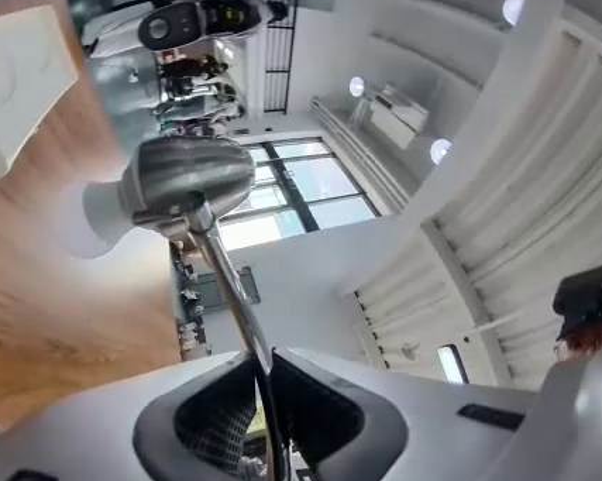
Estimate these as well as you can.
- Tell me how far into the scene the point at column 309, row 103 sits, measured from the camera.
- 655.5 centimetres
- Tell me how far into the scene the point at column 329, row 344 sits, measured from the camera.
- 317.2 centimetres
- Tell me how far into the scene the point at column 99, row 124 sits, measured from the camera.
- 41.0 centimetres
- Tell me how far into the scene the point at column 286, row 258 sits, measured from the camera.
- 381.0 centimetres
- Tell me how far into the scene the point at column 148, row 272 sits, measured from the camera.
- 61.9 centimetres
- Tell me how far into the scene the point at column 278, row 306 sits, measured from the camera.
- 332.0 centimetres
